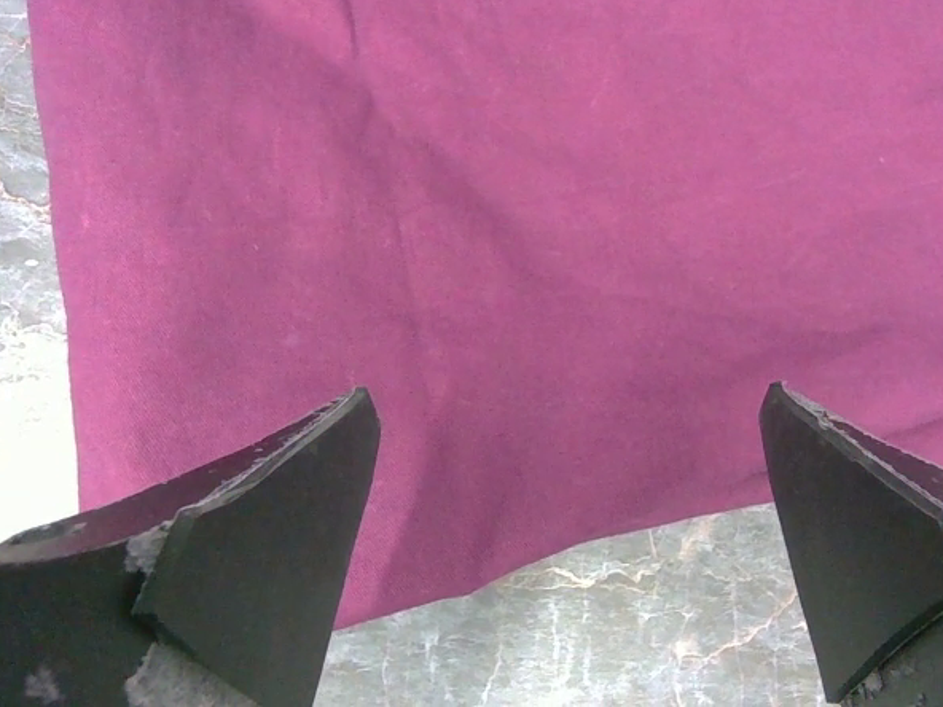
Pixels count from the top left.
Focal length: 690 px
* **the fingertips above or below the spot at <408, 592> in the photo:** above
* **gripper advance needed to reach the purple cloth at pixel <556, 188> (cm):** 11.0
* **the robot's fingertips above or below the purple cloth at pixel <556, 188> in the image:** below
